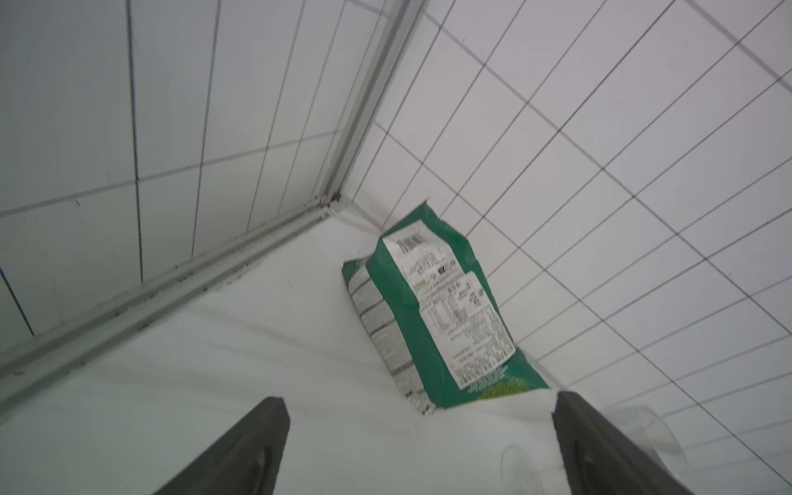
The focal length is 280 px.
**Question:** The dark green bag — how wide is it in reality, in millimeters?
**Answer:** About 146 millimetres.

